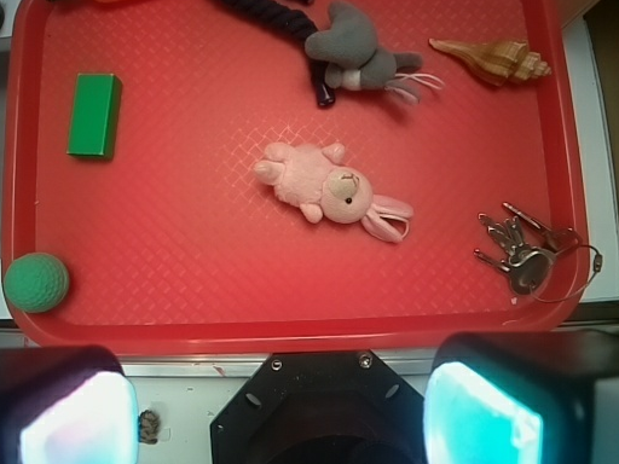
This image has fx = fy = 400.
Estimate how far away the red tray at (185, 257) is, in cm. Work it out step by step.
Actual span: about 42.8 cm
Edges: (6, 154), (575, 134)
Span in pixels = sqrt((575 - 6)^2 + (154 - 134)^2) = 569 px
Distance = focal length * actual span / span in pixels = 400 * 42.8 / 569 = 30.1 cm
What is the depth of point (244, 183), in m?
0.298
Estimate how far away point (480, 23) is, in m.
0.301
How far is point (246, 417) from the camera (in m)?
0.268
